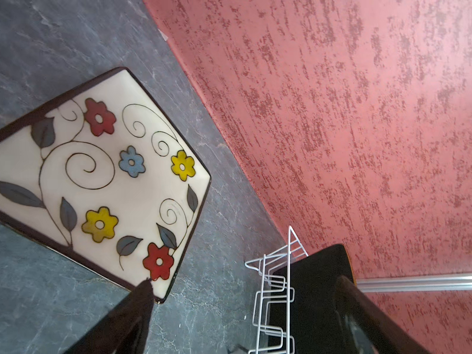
Is the flowered square plate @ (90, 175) on the gripper's right or left side? Answer: From what I can see, left.
find the forward offset of the flowered square plate from the fingertips along the gripper's pointing direction Answer: 129 mm along the approach axis.
